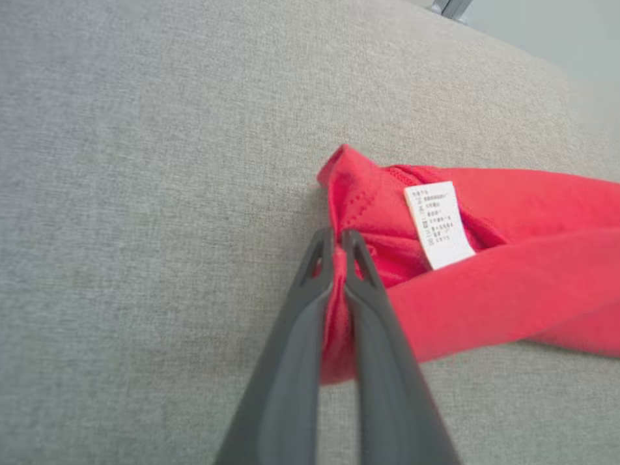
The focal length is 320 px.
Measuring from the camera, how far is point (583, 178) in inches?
9.05

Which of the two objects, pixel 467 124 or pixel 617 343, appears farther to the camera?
pixel 467 124

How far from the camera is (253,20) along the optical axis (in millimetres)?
224

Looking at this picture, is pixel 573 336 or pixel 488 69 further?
pixel 488 69

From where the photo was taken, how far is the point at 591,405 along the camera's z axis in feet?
0.60

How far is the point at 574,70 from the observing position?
0.74 meters

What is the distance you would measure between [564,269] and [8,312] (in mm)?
236

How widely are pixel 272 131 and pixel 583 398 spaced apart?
0.810 feet

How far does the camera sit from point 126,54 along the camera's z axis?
18.3 cm

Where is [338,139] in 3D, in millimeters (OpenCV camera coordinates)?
(18, -58, 198)

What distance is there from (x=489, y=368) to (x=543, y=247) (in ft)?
0.24

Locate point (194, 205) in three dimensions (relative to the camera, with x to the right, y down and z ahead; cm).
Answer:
(-5.6, -1.3, 15.7)

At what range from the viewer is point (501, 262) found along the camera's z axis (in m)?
0.13

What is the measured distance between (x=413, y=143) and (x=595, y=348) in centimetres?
17.3

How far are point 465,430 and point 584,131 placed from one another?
12.64 inches

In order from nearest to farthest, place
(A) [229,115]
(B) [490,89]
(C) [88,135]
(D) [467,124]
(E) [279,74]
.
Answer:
(C) [88,135]
(A) [229,115]
(E) [279,74]
(D) [467,124]
(B) [490,89]

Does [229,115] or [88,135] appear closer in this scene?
[88,135]

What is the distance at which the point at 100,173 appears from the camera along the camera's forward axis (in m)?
0.15

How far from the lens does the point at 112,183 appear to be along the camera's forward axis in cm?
15.2

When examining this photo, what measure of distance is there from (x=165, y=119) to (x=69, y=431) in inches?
5.64

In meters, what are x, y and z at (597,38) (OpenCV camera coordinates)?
(0.669, -0.454, 0.667)

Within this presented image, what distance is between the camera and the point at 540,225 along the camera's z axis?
20.3 centimetres

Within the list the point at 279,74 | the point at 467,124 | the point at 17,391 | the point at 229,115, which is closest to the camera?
the point at 17,391
